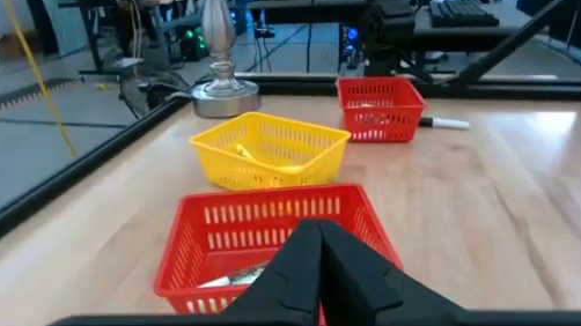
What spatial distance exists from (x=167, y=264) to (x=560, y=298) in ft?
0.934

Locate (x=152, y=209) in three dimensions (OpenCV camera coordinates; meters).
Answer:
(-0.151, 0.051, 0.403)

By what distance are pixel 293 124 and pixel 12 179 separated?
7.572 feet

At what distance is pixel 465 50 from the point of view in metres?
0.986

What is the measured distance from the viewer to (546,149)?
0.499 m

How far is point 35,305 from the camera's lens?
28.5cm

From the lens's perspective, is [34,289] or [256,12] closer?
[34,289]

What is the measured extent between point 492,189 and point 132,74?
3.549m

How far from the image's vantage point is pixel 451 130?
0.567m

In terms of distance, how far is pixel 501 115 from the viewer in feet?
2.029

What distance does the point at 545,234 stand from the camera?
0.345 metres

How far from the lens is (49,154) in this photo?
94.30 inches

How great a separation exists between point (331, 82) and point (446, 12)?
0.547 metres

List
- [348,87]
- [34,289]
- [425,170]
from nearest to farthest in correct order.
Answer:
[34,289] < [425,170] < [348,87]

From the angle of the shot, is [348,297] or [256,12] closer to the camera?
[348,297]

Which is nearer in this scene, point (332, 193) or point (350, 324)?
point (350, 324)

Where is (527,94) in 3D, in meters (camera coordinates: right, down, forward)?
(0.420, -0.122, 0.677)

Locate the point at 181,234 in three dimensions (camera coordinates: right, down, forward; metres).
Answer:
(-0.083, 0.054, 0.282)

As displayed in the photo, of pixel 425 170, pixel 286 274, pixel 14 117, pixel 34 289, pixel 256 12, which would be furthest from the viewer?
pixel 14 117

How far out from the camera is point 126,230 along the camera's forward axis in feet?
1.214

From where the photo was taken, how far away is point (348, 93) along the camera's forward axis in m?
0.622

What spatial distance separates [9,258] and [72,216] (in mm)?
70

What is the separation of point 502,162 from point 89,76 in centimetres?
440.7
